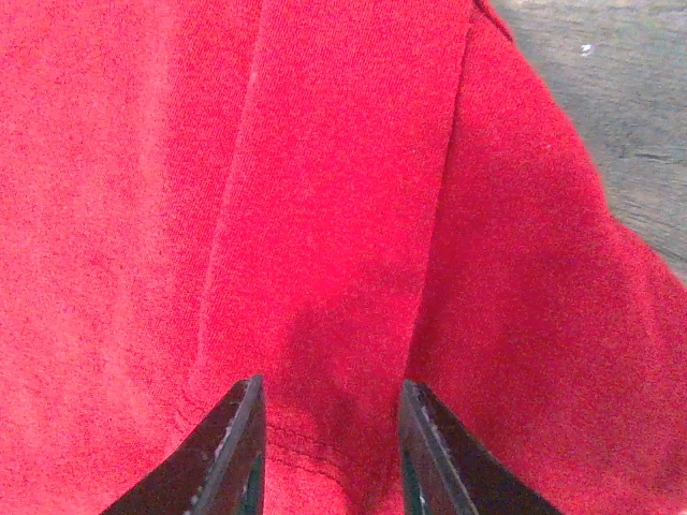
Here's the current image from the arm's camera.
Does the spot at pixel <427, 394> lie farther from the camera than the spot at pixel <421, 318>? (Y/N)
N
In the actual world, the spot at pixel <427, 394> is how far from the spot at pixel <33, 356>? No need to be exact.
Estimated: 5 in.
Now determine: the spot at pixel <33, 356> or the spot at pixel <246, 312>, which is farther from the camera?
The spot at pixel <33, 356> is the more distant one.
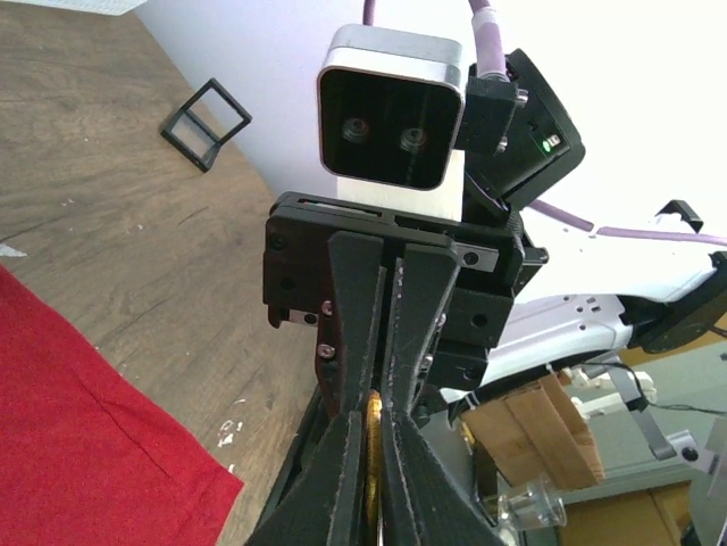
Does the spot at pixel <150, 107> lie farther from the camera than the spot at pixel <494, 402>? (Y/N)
N
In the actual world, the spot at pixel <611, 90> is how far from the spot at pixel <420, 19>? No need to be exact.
Estimated: 11 in.
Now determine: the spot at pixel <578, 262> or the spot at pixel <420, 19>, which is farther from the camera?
The spot at pixel <420, 19> is the more distant one.
